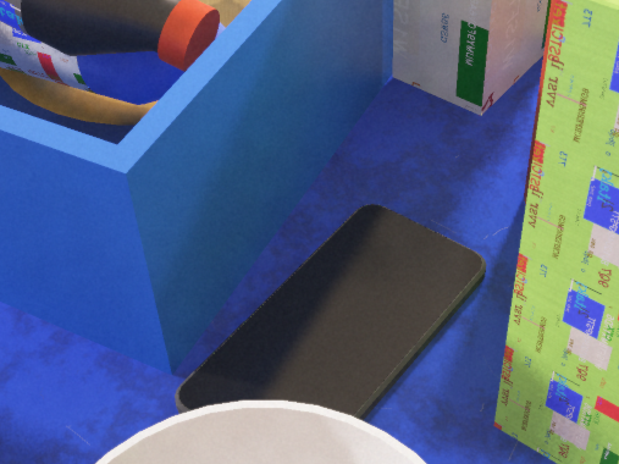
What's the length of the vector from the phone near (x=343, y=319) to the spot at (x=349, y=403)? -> Estimated: 0.044 m.
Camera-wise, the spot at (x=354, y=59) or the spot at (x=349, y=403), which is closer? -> the spot at (x=349, y=403)
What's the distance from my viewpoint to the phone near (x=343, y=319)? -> It's about 0.467 m away.
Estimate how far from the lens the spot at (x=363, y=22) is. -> About 0.532 m.
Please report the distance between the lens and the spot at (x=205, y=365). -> That's 0.453 m.
